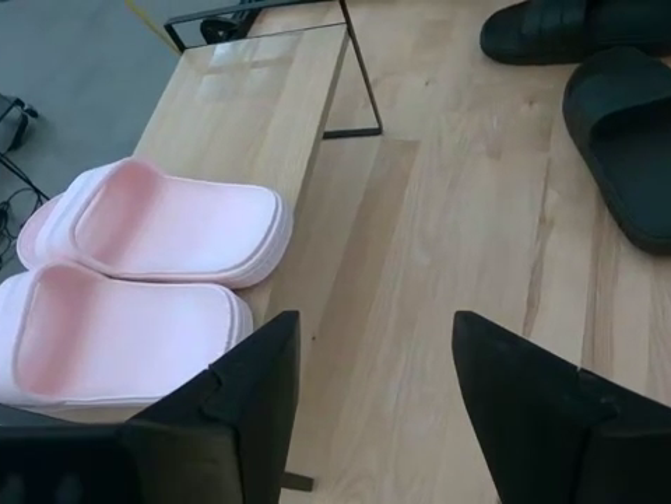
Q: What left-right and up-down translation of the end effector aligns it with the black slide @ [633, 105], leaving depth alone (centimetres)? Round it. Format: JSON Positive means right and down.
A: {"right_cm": 25, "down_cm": -5}
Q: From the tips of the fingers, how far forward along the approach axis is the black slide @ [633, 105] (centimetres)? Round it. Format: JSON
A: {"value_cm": 33}
